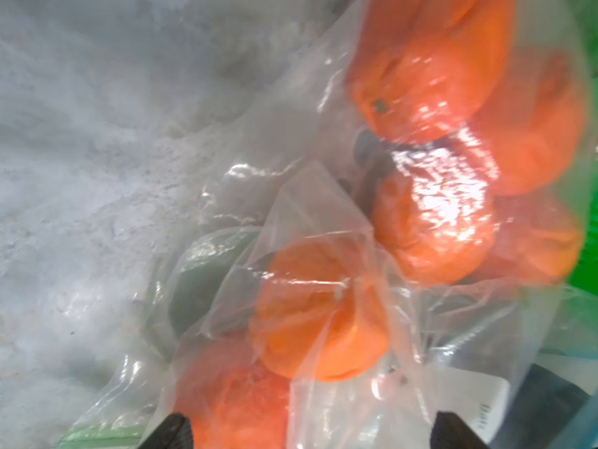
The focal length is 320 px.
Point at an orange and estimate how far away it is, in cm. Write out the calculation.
Pixel: (431, 56)
Opposite edges: (364, 23), (506, 67)
Apparent span = sqrt((506 - 364)^2 + (67 - 23)^2) = 149 px
True span ≈ 6.6 cm
Distance = focal length * true span / apparent span = 320 * 6.6 / 149 = 14.2 cm
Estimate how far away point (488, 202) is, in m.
0.17
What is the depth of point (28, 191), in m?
0.14
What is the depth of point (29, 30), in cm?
12.9
